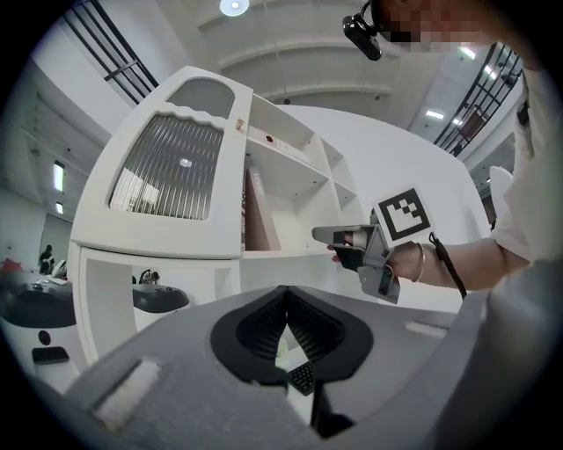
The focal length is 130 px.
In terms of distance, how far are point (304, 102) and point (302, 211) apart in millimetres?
4507

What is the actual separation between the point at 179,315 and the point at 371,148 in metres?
1.493

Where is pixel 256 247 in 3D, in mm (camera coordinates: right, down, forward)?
(-80, 75, 392)

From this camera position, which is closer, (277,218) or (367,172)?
(277,218)

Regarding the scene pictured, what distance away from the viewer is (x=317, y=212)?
0.594 m

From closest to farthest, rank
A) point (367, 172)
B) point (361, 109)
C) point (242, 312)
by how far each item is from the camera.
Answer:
point (242, 312) < point (367, 172) < point (361, 109)

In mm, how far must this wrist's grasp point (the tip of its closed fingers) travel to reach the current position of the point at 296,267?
657

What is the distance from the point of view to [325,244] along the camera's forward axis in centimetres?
54.0

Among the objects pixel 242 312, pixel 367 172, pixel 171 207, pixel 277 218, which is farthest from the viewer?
pixel 367 172

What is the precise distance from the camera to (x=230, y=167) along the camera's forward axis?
0.262m

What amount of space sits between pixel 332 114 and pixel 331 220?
1576mm

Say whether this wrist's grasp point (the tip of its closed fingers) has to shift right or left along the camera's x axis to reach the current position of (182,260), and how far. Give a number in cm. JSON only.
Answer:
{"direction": "left", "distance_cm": 16.7}

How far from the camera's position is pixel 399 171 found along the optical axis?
88.1cm

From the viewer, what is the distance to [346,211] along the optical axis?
0.767m

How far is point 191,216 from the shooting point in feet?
0.653

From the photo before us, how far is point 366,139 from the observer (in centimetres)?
106.4

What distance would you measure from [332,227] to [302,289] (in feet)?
0.445

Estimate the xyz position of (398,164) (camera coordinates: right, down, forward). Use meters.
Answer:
(1.045, -0.523, 0.916)

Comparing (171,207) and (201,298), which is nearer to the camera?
(171,207)

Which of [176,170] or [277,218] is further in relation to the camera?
[277,218]

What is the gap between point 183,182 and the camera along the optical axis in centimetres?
20.4

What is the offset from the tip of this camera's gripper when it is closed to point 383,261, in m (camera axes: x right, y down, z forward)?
(0.120, -0.004, 0.031)

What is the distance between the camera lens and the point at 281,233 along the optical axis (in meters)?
0.619

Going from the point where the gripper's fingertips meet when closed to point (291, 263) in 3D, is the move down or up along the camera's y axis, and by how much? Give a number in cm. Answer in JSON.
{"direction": "down", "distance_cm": 17.5}

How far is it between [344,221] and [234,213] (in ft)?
2.318

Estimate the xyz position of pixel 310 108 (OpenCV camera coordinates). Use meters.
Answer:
(0.364, -1.486, 1.394)

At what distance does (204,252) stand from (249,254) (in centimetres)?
8.6
